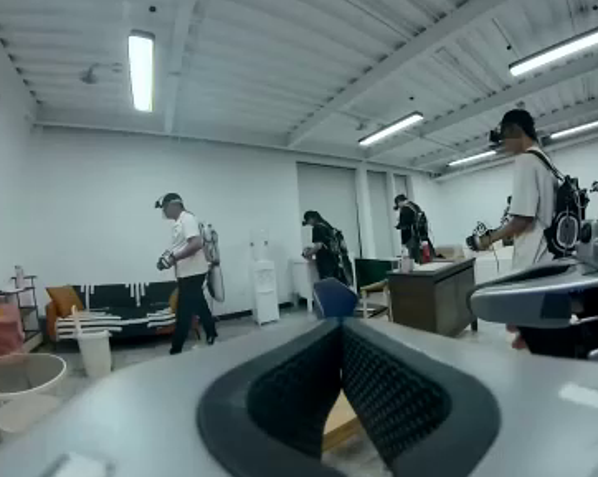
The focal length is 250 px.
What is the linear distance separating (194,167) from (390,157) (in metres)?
4.02

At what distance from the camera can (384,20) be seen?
1.59 metres

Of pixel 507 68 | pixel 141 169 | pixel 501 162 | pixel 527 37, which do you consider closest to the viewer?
pixel 527 37

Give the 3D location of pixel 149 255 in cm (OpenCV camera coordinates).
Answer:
(-207.0, 26.8, 333.6)

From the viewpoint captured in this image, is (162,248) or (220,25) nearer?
(220,25)

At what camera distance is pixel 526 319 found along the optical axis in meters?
0.14

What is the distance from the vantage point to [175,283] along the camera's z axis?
3413mm

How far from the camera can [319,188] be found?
4.84 meters

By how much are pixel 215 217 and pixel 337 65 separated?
2742 mm

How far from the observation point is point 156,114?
3.14 metres

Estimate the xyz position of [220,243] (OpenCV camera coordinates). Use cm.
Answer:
(-119.7, 8.8, 384.1)

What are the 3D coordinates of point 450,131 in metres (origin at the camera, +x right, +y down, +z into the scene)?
(2.943, -2.081, 4.021)

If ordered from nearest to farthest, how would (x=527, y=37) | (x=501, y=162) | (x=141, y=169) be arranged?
(x=527, y=37)
(x=141, y=169)
(x=501, y=162)

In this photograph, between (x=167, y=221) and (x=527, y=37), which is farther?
(x=167, y=221)

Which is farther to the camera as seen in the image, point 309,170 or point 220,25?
point 309,170

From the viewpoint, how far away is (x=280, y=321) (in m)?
3.60

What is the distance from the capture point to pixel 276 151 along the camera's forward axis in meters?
4.35

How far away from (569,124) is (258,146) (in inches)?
256.91

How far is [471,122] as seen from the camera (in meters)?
3.63

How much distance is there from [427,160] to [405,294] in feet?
13.96

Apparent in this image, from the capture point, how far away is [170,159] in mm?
3484

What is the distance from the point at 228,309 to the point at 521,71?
494.2cm

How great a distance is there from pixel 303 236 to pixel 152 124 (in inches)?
119.69
